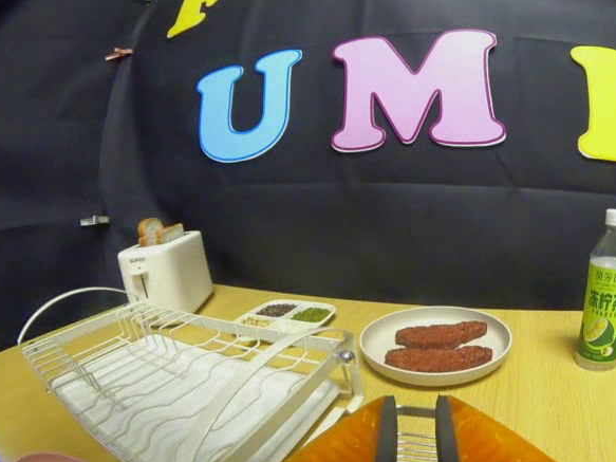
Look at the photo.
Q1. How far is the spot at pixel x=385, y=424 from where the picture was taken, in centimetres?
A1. ~10.4 centimetres.

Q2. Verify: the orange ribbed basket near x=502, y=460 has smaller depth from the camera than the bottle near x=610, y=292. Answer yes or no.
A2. Yes.

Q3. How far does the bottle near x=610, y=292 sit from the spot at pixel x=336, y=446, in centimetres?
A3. ~33.3 centimetres.

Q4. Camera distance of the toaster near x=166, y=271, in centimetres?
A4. ~58.8 centimetres.

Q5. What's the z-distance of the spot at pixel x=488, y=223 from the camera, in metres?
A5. ~0.583 metres.

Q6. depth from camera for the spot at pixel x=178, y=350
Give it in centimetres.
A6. ~47.0 centimetres.

